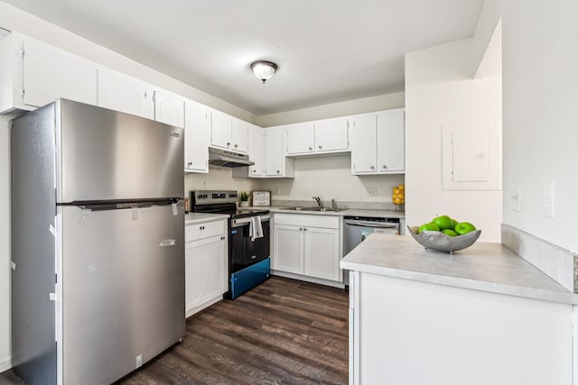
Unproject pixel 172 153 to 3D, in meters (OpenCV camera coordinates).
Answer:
(-0.88, -0.29, 1.94)

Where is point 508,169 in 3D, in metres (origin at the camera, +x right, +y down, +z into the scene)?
(1.08, -0.12, 1.26)

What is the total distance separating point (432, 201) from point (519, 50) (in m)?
1.45

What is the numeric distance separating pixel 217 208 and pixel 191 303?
51.8 inches

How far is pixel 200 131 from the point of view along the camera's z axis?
114 inches

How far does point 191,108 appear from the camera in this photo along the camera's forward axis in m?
2.78

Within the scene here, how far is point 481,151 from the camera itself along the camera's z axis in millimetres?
2188

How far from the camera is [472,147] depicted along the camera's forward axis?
2.21m

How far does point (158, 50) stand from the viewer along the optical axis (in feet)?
7.74

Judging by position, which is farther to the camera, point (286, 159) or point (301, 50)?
point (286, 159)

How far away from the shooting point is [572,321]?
0.71 metres

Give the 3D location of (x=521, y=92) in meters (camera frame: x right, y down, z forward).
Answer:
(1.01, -0.43, 1.11)

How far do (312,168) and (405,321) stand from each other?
3.19 meters

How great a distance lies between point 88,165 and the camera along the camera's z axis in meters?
1.45

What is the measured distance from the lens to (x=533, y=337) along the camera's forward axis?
2.46 feet

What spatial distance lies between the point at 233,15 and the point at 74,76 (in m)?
1.23

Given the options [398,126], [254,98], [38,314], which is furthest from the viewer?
[254,98]

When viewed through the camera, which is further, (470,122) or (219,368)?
(470,122)

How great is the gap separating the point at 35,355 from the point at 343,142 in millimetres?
3337

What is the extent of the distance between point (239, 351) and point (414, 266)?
1.58m

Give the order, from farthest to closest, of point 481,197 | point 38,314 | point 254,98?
point 254,98 → point 481,197 → point 38,314

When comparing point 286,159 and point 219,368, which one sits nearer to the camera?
point 219,368

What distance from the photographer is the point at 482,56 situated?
1861 mm
